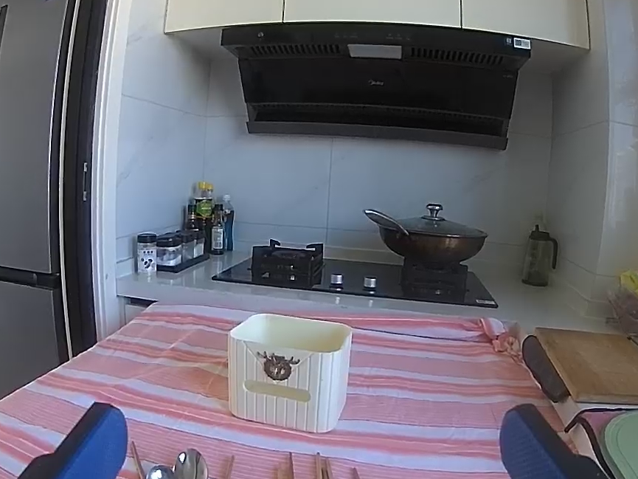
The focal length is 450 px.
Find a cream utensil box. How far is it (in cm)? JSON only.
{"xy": [288, 364], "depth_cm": 58.9}
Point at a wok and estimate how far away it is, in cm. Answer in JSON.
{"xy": [431, 241], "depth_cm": 114.7}
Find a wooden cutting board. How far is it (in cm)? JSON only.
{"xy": [604, 367], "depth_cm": 63.7}
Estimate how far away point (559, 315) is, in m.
1.008
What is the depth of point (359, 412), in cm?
66.0
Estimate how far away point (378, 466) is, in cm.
52.6
